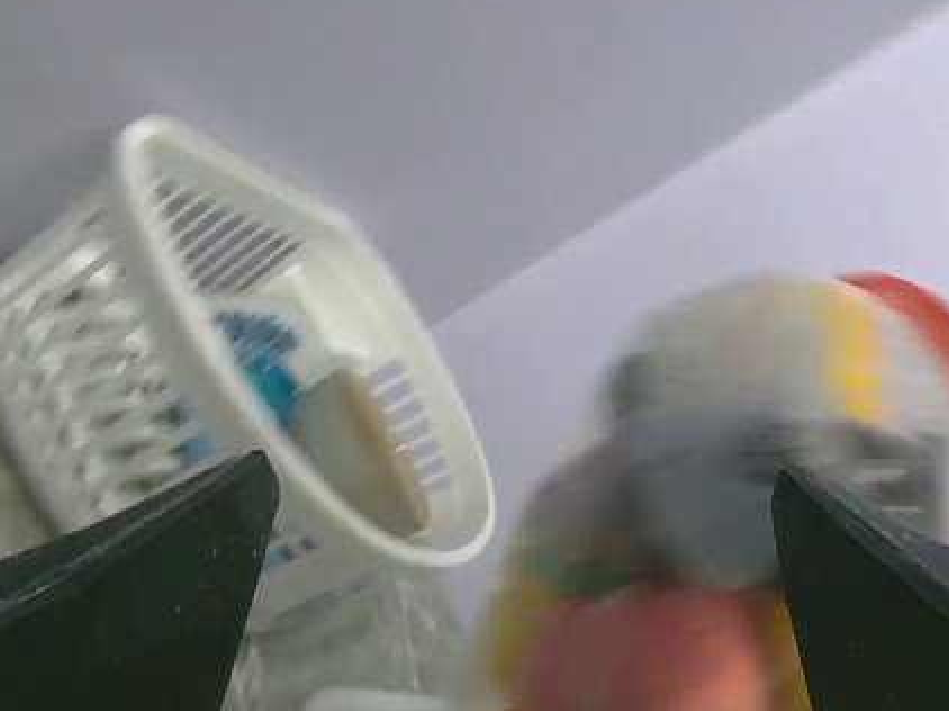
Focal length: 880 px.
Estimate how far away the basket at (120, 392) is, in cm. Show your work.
Real size ≈ 29.7 cm
Edges: (47, 232), (413, 565)
Apparent size = sqrt((413 - 47)^2 + (565 - 232)^2) = 495 px
Distance from the camera = focal length * real size / apparent size = 880 * 29.7 / 495 = 52.8 cm
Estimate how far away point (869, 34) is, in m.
0.948
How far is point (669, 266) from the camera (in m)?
1.013
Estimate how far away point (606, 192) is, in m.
0.980
